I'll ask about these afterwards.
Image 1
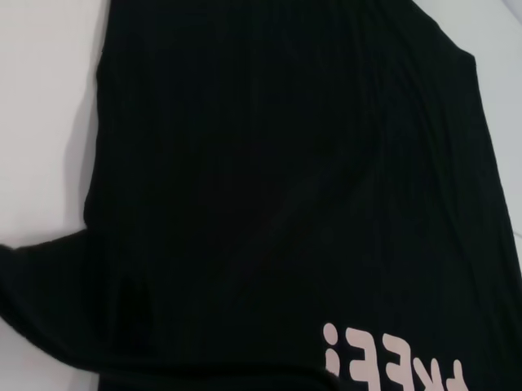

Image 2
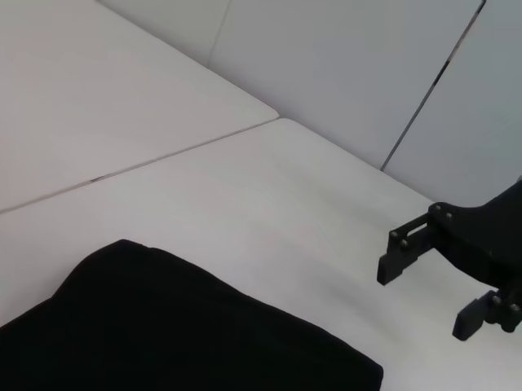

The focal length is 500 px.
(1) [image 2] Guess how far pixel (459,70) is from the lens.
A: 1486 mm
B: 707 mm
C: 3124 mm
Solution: B
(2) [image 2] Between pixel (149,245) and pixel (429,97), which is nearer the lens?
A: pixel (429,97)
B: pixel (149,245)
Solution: B
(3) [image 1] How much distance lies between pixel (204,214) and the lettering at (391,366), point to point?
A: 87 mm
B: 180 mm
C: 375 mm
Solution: B
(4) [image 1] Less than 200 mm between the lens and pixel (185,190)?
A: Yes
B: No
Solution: B
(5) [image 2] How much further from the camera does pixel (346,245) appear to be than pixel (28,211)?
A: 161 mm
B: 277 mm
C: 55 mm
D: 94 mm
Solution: A
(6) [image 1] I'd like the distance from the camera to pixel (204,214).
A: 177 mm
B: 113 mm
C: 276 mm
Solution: C
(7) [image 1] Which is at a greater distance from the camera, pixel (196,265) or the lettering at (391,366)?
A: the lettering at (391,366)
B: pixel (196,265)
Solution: A
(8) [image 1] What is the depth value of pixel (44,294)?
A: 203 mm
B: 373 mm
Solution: A
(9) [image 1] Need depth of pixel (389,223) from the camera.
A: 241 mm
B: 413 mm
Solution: B
